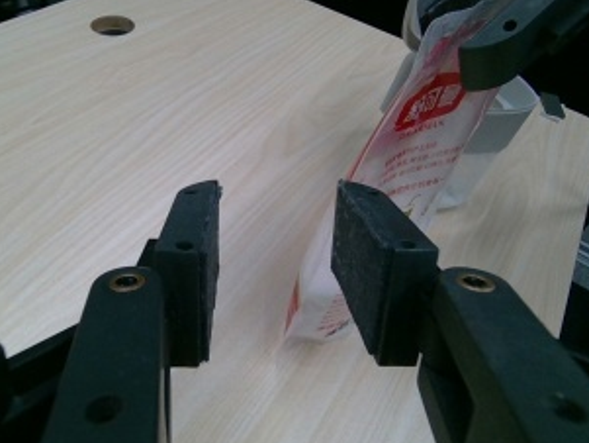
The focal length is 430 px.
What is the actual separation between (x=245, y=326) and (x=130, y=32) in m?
0.378

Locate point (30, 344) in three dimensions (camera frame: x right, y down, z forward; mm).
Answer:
(-153, 71, 231)

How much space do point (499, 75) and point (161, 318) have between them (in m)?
0.111

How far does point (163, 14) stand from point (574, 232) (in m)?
0.492

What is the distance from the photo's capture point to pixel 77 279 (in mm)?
263

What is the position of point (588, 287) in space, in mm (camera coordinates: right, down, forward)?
(780, 175, 1218)

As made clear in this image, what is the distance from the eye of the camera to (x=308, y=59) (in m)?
0.495

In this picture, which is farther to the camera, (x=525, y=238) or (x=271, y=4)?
(x=271, y=4)

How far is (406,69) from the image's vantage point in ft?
1.177

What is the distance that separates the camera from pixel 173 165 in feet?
1.134

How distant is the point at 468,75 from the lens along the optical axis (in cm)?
12.6

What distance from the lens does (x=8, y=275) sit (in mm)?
255

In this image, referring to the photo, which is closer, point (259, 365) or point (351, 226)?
point (351, 226)

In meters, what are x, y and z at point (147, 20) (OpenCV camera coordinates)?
(-0.176, -0.240, 0.489)

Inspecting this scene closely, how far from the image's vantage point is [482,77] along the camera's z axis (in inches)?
4.89

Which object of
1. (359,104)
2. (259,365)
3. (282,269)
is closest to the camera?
(259,365)

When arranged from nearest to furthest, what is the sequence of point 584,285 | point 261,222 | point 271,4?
1. point 261,222
2. point 271,4
3. point 584,285

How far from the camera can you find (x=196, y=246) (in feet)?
0.261

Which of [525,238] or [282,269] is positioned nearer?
[282,269]

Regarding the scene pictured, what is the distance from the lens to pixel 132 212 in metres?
0.306

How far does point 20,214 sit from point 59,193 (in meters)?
0.031

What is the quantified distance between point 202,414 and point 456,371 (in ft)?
0.627

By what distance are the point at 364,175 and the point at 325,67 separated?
37.1 cm
